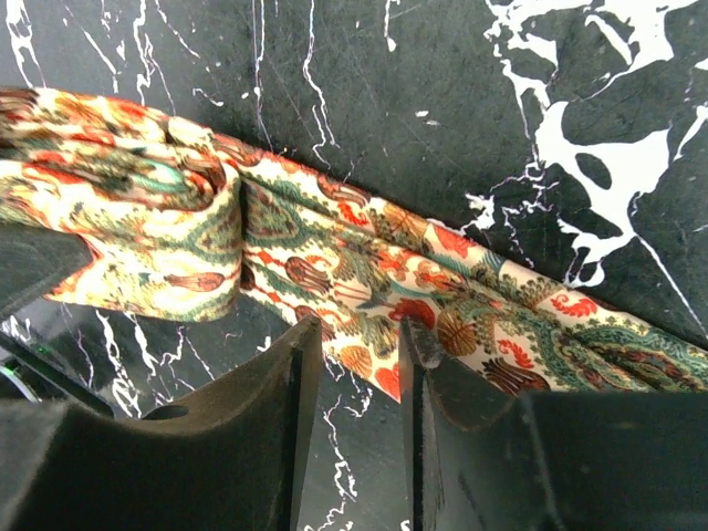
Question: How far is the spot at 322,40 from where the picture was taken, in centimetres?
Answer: Approximately 12.5 centimetres.

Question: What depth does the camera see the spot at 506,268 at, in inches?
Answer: The spot at 506,268 sits about 4.7 inches away.

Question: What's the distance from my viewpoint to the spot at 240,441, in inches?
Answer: The spot at 240,441 sits about 2.8 inches away.

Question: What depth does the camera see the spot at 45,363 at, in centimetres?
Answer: It's 38.6 centimetres away.

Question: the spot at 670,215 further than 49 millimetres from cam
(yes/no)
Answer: yes

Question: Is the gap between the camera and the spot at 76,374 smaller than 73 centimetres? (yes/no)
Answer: yes

